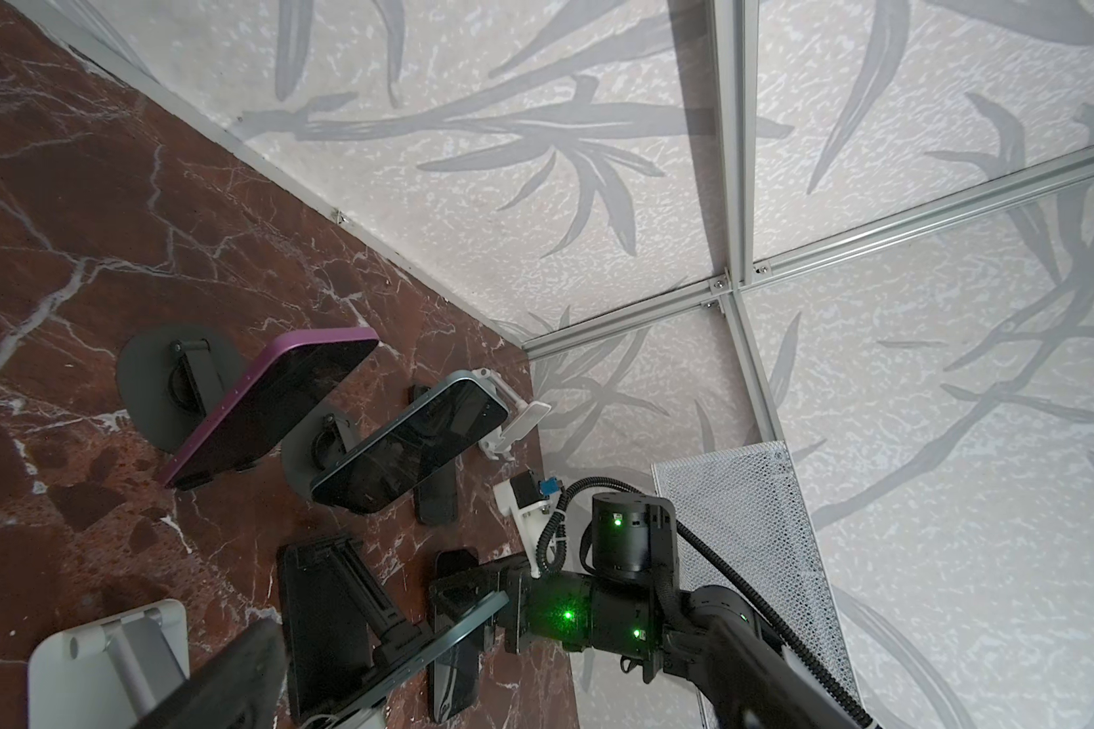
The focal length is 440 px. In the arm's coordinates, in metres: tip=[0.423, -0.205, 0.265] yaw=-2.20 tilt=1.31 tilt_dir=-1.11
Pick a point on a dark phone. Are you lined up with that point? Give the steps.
Dark phone: pixel (446, 419)
Spot straight below the gripper: (5, 674)
Error right in the picture ≈ 0.130 m
Error up in the picture ≈ 0.146 m
Picture right, in the arm's axes = (cos(yaw), sin(yaw)) = (cos(-2.20), sin(-2.20)) = (-0.589, -0.808)
Picture up, in the arm's axes = (-sin(yaw), cos(yaw)) = (0.808, -0.589)
Move = error right · picture right + error up · picture up = 0.130 · (-0.589, -0.808) + 0.146 · (0.808, -0.589) = (0.041, -0.191) m
New position = tip + move = (0.423, -0.205) + (0.041, -0.191) = (0.464, -0.396) m
Length of the move = √(0.041² + (-0.191)²) = 0.195 m
Lined up (within 0.02 m)? 0.195 ≥ 0.02, so no
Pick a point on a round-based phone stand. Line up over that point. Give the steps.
Round-based phone stand: pixel (179, 365)
Spot straight below the gripper: (5, 674)
Error right in the picture ≈ 0.010 m
Error up in the picture ≈ 0.163 m
Picture right, in the arm's axes = (cos(yaw), sin(yaw)) = (cos(-2.20), sin(-2.20)) = (-0.589, -0.808)
Picture up, in the arm's axes = (-sin(yaw), cos(yaw)) = (0.808, -0.589)
Move = error right · picture right + error up · picture up = 0.010 · (-0.589, -0.808) + 0.163 · (0.808, -0.589) = (0.126, -0.104) m
New position = tip + move = (0.423, -0.205) + (0.126, -0.104) = (0.549, -0.309) m
Length of the move = √(0.126² + (-0.104)²) = 0.163 m
Lined up before moving (within 0.02 m)? 0.163 ≥ 0.02, so no
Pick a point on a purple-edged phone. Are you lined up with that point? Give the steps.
Purple-edged phone: pixel (302, 365)
Spot straight below the gripper: (5, 674)
Error right in the picture ≈ 0.019 m
Error up in the picture ≈ 0.125 m
Picture right, in the arm's axes = (cos(yaw), sin(yaw)) = (cos(-2.20), sin(-2.20)) = (-0.589, -0.808)
Picture up, in the arm's axes = (-sin(yaw), cos(yaw)) = (0.808, -0.589)
Move = error right · picture right + error up · picture up = 0.019 · (-0.589, -0.808) + 0.125 · (0.808, -0.589) = (0.090, -0.089) m
New position = tip + move = (0.423, -0.205) + (0.090, -0.089) = (0.513, -0.294) m
Length of the move = √(0.090² + (-0.089)²) = 0.127 m
Lined up (within 0.02 m)? 0.127 ≥ 0.02, so no
